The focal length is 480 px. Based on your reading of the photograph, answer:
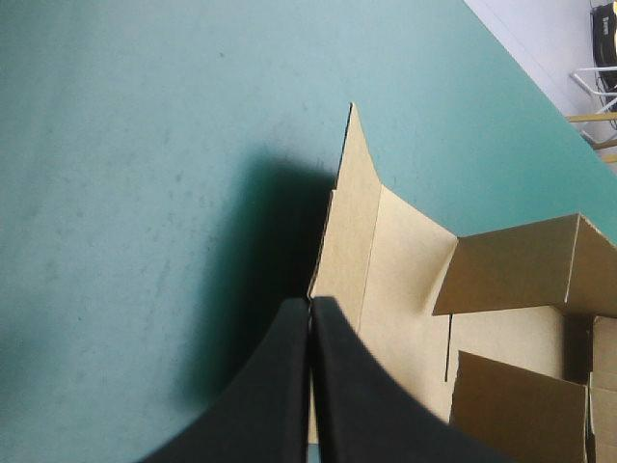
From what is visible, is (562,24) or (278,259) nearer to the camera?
(278,259)

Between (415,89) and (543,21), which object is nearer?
(415,89)

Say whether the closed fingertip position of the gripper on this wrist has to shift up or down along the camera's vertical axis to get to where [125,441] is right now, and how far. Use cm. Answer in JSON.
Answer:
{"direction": "down", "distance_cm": 7.2}

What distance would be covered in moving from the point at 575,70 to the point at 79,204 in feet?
11.456

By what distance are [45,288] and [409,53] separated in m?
0.346

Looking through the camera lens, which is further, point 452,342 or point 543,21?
point 543,21

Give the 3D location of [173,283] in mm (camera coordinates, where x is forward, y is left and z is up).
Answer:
(241, 66, -38)

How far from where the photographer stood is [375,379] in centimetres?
8.0

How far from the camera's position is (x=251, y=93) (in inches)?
11.70

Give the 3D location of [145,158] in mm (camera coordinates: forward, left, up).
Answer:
(243, 81, 25)

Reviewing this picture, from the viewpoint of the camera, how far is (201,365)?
0.798ft

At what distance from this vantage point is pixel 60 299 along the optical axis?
206mm

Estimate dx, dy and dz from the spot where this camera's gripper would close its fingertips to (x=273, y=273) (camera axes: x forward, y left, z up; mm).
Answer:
(163, 20, -8)

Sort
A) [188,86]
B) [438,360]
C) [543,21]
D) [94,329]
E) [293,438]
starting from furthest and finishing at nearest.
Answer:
[543,21] > [438,360] > [188,86] > [94,329] > [293,438]

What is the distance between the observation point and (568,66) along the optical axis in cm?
305.6

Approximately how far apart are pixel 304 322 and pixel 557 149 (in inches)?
24.35

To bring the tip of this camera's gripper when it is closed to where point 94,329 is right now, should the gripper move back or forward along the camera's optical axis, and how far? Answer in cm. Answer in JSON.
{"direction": "forward", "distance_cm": 9.3}

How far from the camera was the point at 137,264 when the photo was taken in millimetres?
231

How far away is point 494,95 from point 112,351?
46.3cm

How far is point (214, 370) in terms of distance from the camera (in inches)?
9.74

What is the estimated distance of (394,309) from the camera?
0.324 meters

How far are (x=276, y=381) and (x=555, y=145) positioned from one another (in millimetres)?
637

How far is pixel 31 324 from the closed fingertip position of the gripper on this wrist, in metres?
0.139

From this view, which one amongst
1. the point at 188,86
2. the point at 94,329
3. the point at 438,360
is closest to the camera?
the point at 94,329

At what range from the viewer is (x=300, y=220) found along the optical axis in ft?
1.002

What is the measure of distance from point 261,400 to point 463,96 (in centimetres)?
45.9

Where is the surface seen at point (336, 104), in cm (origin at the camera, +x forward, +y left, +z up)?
(34.9, -2.4, 7.6)
